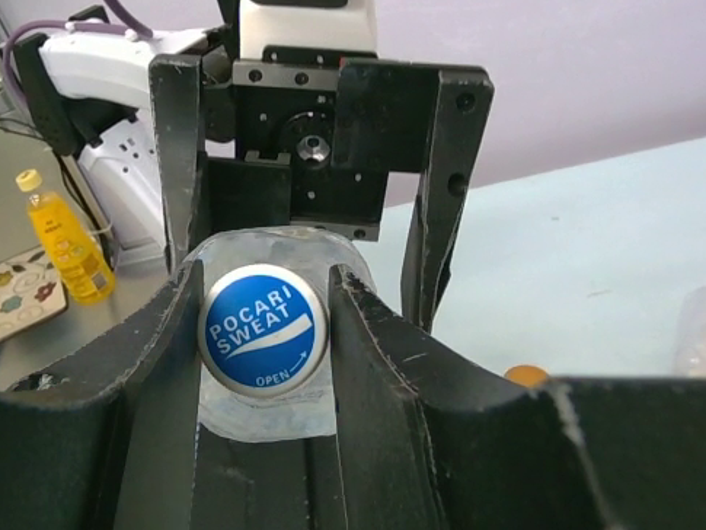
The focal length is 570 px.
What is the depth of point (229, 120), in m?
0.267
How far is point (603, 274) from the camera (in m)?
0.657
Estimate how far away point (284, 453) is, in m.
0.579
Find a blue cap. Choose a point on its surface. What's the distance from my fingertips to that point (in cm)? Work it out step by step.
Where the fingertips would meet: pixel (268, 272), depth ≈ 14.9 cm
Blue cap: pixel (264, 328), depth ≈ 12.6 cm
Forward = object depth - fingertip depth = 12.6 - 14.9 = -2.3 cm
Right of the fingertips ≈ -0.1 cm
Down from the fingertips ≈ 1.0 cm
Distance = √(forward² + right² + down²) = √((-2.3)² + (-0.1)² + 1.0²) = 2.5 cm
